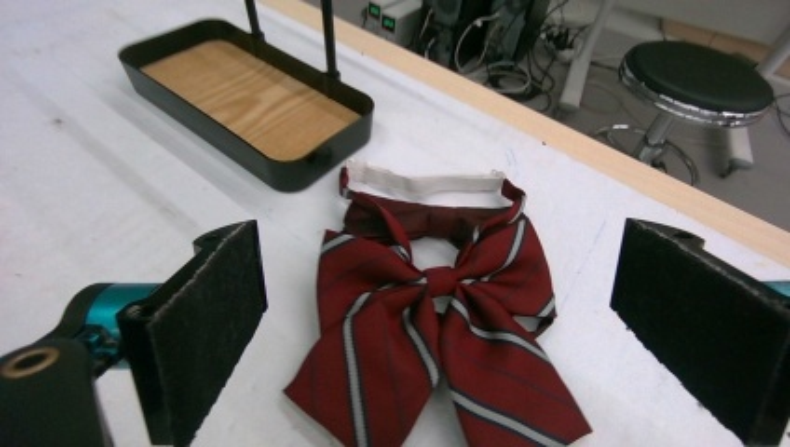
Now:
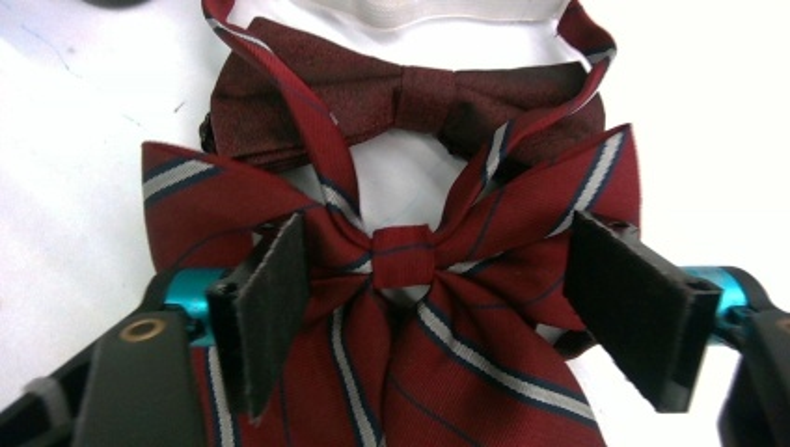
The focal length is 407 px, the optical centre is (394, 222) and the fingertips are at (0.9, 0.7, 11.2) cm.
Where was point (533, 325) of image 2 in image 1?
[510, 313]
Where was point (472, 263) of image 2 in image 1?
[472, 280]
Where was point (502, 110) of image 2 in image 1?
[477, 221]
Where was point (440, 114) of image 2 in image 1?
[449, 225]
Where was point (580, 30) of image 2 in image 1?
[510, 190]
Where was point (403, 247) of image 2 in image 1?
[439, 272]
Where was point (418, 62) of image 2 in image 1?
[435, 209]
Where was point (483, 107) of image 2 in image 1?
[469, 220]
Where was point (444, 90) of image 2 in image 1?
[450, 214]
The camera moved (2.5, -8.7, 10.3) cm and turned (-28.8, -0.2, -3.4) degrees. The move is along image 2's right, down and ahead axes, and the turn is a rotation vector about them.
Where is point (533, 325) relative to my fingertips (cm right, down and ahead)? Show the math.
In image 1: (510, 313)
Lens distortion: small
Without the rotation = (510, 313) rotated by (28.8, 0.2, 3.4) degrees = (514, 111)
Parallax in y = 111 - 325 = -214 px
Pixels from centre = 111 - 222 = -111 px
Depth = (focal length * move down - pixels from centre * move ahead) / parallax = (407 * (-8.7) - (-111) * 10.3) / (-214) = (-3540.9 - (-1143.3)) / (-214) = -2397.6 / (-214) = 11.2 cm
Right of the camera = (x - centre x) * depth / focal length = (533 - 394) * 11.2 / 407 = 3.8 cm
Down from the camera = (y - centre y) * depth / focal length = (325 - 222) * 11.2 / 407 = 2.8 cm
Offset = (right, down, depth) - fingertips = (3.8, 2.8, 11.2) - (0.9, 0.7, 11.2) = (2.9, 2.1, 0.0) cm
Would closing now pinch that exact spot? no
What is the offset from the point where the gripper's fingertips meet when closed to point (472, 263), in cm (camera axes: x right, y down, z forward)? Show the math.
In image 1: (472, 280)
Lens distortion: small
Without the rotation = (472, 280) rotated by (28.8, 0.2, 3.4) degrees = (480, 73)
Parallax in y = 73 - 263 = -190 px
Pixels from centre = 73 - 222 = -149 px
Depth = (focal length * move down - pixels from centre * move ahead) / parallax = (407 * (-8.7) - (-149) * 10.3) / (-190) = (-3540.9 - (-1534.7)) / (-190) = -2006.2 / (-190) = 10.6 cm
Right of the camera = (x - centre x) * depth / focal length = (472 - 394) * 10.6 / 407 = 2.0 cm
Down from the camera = (y - centre y) * depth / focal length = (263 - 222) * 10.6 / 407 = 1.1 cm
Offset = (right, down, depth) - fingertips = (2.0, 1.1, 10.6) - (0.9, 0.7, 11.2) = (1.1, 0.4, -0.6) cm
Would closing now pinch that exact spot? yes
